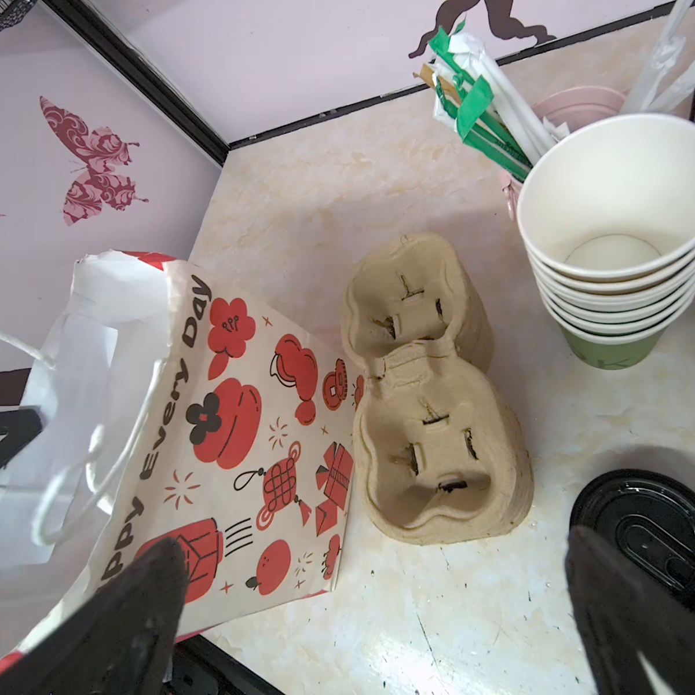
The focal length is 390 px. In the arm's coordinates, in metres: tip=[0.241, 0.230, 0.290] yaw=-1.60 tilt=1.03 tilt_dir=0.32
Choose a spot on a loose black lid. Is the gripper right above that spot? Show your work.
Loose black lid: at (657, 536)
Spot straight below the gripper: (550, 554)
Offset right in the picture ~ 0.075 m
Offset up in the picture ~ 0.011 m
Picture right, in the arm's axes = (cos(yaw), sin(yaw)) = (cos(-1.60), sin(-1.60)) = (-0.029, -1.000)
Picture up, in the arm's axes = (-sin(yaw), cos(yaw)) = (1.000, -0.029)
Move = offset right * picture right + offset up * picture up = 0.075 * (-0.029, -1.000) + 0.011 * (1.000, -0.029) = (0.009, -0.075) m
Target = tip + move = (0.241, 0.230) + (0.009, -0.075) = (0.250, 0.155) m
Length of the move = sqrt(0.009**2 + (-0.075)**2) = 0.076 m
Lined up (within 0.02 m)? 0.076 >= 0.02, so no
